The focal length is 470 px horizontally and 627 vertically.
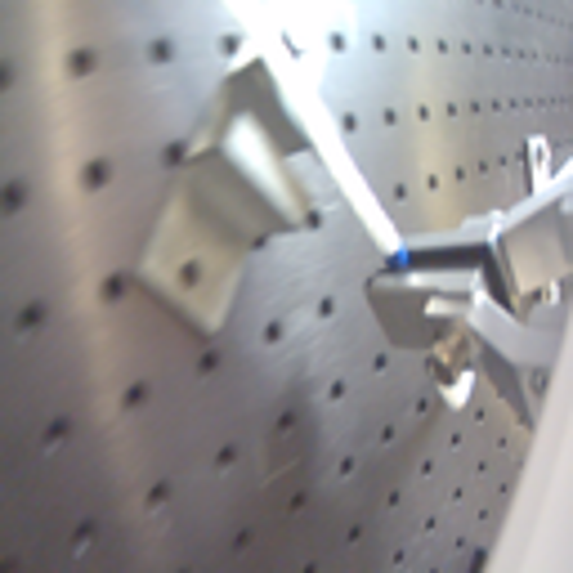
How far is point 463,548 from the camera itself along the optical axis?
0.779ft

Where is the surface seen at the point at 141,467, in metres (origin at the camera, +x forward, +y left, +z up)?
(0.130, 0.044, -0.039)

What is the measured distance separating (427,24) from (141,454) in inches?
7.47

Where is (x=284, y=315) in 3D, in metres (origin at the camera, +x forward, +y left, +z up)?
(0.160, 0.002, -0.007)

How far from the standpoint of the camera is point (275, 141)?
0.466 ft

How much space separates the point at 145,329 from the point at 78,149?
0.140 feet

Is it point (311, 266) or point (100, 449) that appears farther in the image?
point (311, 266)

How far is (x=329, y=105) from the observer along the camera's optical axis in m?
0.171

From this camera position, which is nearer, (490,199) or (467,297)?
(467,297)

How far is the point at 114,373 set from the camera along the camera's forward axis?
0.410ft

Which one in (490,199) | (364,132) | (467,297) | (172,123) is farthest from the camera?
(490,199)

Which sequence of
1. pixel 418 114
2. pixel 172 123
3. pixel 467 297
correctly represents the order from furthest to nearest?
pixel 418 114 → pixel 172 123 → pixel 467 297

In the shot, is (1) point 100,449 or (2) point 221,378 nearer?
(1) point 100,449

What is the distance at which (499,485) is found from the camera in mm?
260

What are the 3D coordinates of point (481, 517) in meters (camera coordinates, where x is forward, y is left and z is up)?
(0.253, -0.113, -0.102)

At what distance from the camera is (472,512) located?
0.791 ft

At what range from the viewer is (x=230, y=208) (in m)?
0.140

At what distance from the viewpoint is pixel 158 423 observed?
0.438 feet

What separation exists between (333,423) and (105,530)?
88 millimetres

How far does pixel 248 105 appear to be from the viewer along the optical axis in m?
0.131

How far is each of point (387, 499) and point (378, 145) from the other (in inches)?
4.48

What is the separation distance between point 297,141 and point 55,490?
10.2 centimetres

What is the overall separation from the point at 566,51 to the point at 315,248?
1.008 feet
